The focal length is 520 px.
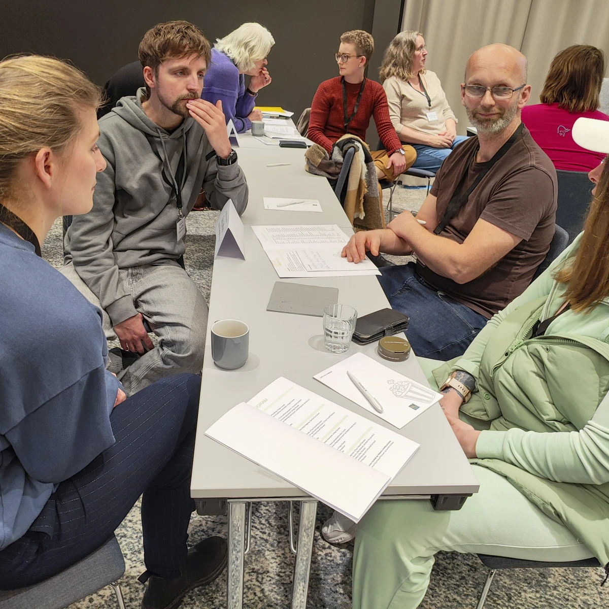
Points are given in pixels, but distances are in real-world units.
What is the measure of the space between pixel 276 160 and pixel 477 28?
3.96 metres

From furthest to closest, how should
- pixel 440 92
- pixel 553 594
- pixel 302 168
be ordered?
pixel 440 92, pixel 302 168, pixel 553 594

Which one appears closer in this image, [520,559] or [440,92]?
[520,559]

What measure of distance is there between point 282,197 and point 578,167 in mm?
1961

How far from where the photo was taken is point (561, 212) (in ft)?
8.97

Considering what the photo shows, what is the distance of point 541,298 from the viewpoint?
4.59ft

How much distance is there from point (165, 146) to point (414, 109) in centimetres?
319

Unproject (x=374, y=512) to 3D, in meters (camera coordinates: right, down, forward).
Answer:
(0.14, 0.42, 1.04)

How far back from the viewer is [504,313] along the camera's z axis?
1.53m

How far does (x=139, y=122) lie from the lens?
186 cm

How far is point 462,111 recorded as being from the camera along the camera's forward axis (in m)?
6.01

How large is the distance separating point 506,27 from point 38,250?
19.7ft

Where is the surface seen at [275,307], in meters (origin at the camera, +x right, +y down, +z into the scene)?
(-0.08, 0.01, 1.41)

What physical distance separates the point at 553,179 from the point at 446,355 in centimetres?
67

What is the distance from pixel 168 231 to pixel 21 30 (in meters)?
4.26

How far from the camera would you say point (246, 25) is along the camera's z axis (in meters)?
3.69

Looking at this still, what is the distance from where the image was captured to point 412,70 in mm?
4512

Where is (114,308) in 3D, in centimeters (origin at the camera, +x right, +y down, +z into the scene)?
(-66, 1, 182)

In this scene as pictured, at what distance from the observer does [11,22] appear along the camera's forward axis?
4.88 metres

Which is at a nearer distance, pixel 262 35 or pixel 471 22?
pixel 262 35

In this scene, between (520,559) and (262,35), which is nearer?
(520,559)

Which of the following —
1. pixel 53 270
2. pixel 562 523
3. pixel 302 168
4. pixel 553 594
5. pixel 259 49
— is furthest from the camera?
pixel 259 49

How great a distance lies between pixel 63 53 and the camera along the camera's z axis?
5.10m
